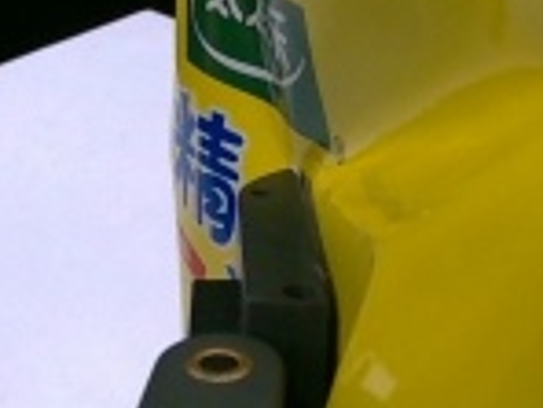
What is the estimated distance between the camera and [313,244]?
0.309 ft

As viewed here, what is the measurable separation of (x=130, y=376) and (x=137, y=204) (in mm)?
138

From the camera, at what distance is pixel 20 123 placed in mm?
563

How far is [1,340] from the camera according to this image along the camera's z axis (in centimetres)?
38.5

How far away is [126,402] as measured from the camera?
34.8 cm

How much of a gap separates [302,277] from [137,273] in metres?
0.342

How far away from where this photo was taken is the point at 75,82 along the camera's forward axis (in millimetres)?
614

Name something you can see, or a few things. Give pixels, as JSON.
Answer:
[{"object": "yellow pouch", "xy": [541, 101]}]

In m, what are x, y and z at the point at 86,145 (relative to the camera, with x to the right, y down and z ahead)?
(-0.125, -0.040, 0.533)

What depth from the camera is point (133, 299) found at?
40.4cm

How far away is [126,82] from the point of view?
609 millimetres

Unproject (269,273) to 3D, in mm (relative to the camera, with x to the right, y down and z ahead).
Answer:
(0, 8, 88)

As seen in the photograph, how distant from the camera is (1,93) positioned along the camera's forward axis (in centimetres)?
60.5
